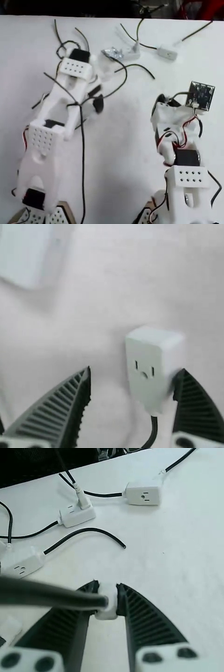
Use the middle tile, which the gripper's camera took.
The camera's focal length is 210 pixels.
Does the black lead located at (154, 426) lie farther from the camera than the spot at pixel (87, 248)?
yes
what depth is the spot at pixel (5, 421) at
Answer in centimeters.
14.9 cm
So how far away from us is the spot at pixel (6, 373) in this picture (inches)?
5.0 in
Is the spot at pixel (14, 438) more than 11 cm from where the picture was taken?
no
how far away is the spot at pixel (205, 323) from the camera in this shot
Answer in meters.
0.123 m
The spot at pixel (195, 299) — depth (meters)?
0.114 m
